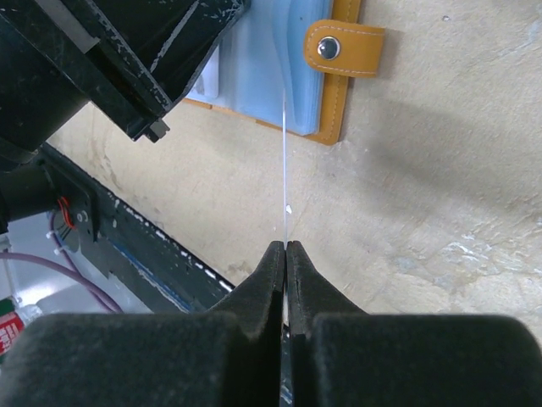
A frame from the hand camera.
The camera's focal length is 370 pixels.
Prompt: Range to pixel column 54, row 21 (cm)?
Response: Approx. 12.8 centimetres.

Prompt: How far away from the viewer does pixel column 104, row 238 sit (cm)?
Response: Approx. 43.8 centimetres.

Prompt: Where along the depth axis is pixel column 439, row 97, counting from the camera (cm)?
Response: Approx. 16.4 centimetres.

